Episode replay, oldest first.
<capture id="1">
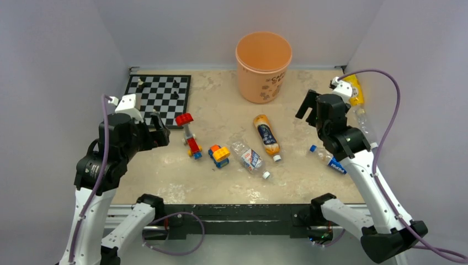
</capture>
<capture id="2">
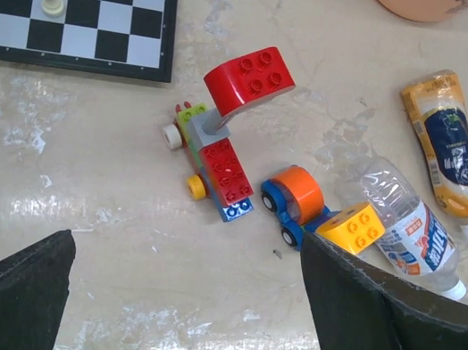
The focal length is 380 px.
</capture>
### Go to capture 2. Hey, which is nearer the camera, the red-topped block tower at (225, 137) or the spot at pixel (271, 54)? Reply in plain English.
I'd say the spot at pixel (271, 54).

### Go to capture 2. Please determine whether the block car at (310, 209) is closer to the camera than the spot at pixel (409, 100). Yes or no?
yes

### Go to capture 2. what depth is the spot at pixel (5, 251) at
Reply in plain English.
It's about 37.5 cm away.

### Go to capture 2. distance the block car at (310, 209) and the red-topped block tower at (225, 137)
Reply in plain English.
Close to 12.5 cm.

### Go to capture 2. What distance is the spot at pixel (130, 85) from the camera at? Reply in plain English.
Depth: 43.7 cm.

